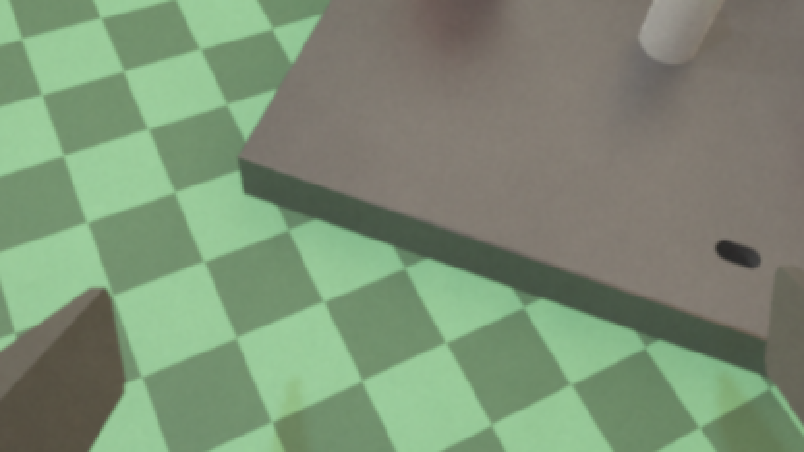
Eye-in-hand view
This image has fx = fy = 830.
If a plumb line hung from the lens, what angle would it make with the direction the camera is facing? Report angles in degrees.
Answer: 31°
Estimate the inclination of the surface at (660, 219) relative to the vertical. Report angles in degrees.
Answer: 90°
